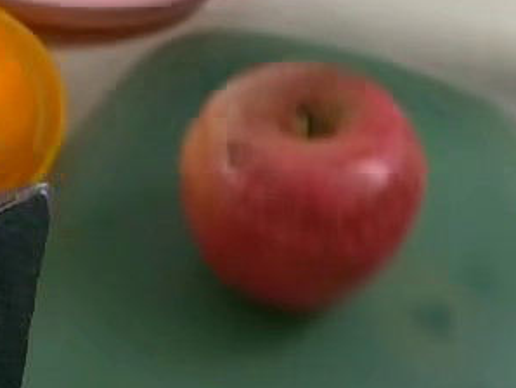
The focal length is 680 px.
The apple at (302, 155) is roughly three inches across.
The z-distance from the camera to the apple at (302, 155) is eight inches.
